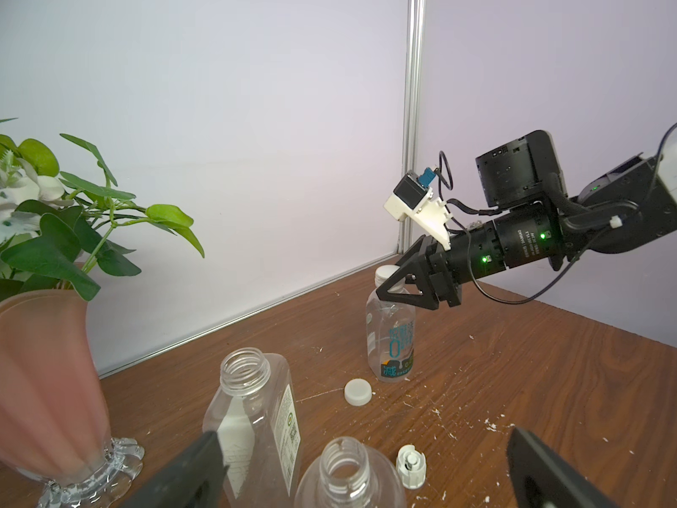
(1) Roughly how far is the spot at pixel x=314, y=401 from the slim bottle at x=391, y=339 in the actual scene?
Solution: They're about 13.7 cm apart.
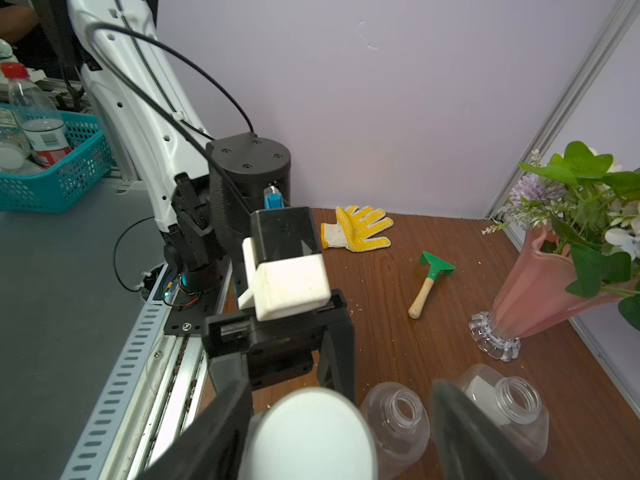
(2) Roughly how far is the square bottle at x=514, y=405 from the teal basket at x=15, y=183 in the actual scene?
Solution: They're about 89.2 cm apart.
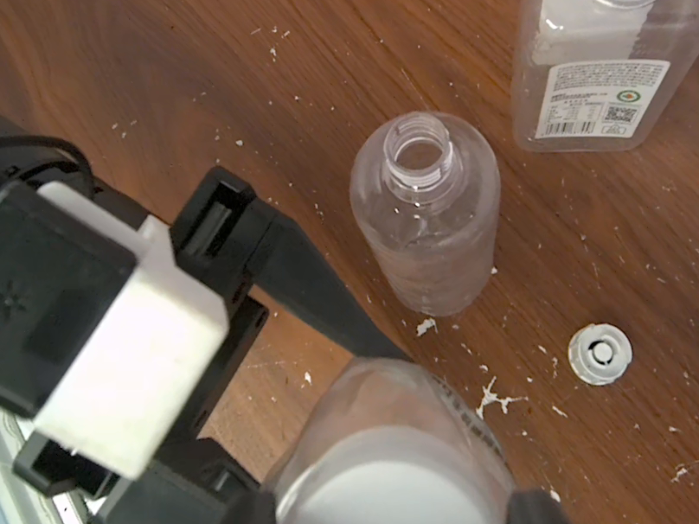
(3) Roughly how far is the labelled square bottle at x=607, y=48 from the slim bottle at x=426, y=217 in the actual scene?
Solution: They're about 13.1 cm apart.
